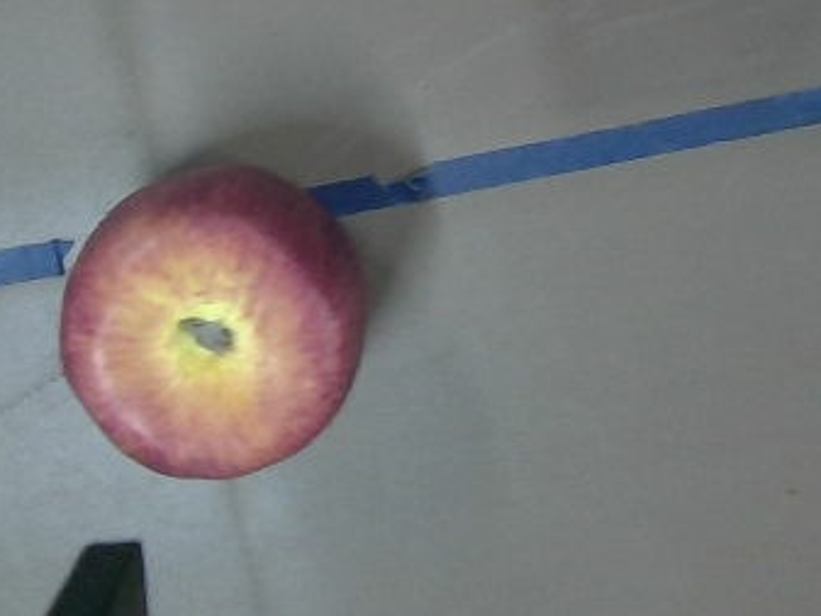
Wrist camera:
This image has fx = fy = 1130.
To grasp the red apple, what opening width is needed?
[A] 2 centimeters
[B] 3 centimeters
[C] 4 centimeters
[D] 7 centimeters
D

